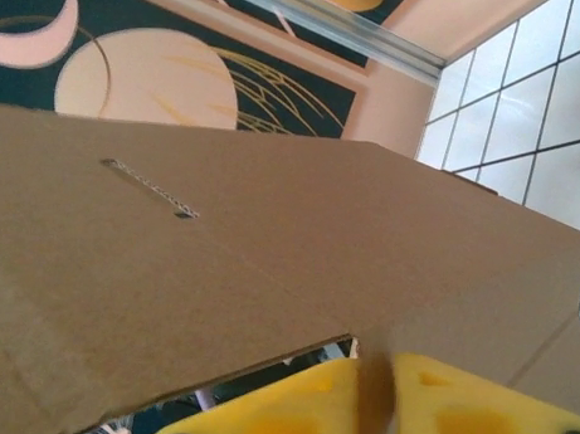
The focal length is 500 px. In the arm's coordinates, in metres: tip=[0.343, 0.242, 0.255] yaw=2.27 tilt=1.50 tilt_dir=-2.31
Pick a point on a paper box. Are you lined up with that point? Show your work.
Paper box: pixel (215, 255)
Spot straight below the gripper: (375, 382)
Offset right in the picture ≈ -0.007 m
Offset up in the picture ≈ 0.024 m
Picture right, in the arm's axes = (cos(yaw), sin(yaw)) = (cos(2.27), sin(2.27)) = (-0.644, 0.765)
Picture up, in the arm's axes = (-sin(yaw), cos(yaw)) = (-0.765, -0.644)
Move = offset right × picture right + offset up × picture up = -0.007 × (-0.644, 0.765) + 0.024 × (-0.765, -0.644) = (-0.014, -0.021) m
Target = tip + move = (0.343, 0.242) + (-0.014, -0.021) = (0.329, 0.221) m
Distance to move = √((-0.014)² + (-0.021)²) = 0.025 m
Lined up (within 0.02 m)? 0.025 ≥ 0.02, so no
